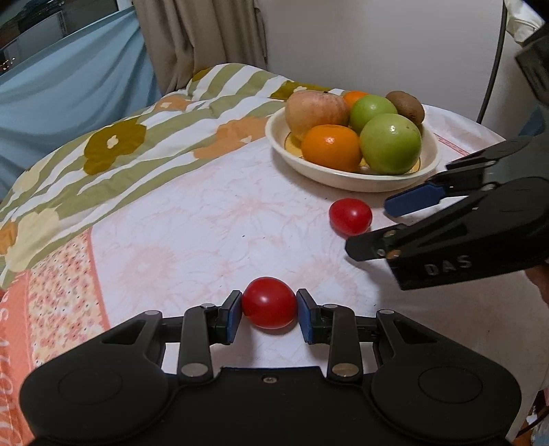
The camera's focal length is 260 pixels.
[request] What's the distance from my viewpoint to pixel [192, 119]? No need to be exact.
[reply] Around 0.70 m.
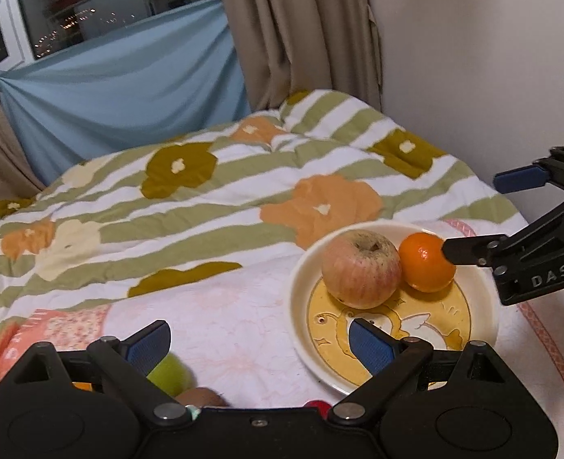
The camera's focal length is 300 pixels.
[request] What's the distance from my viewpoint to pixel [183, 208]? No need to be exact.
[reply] Around 0.75 m.
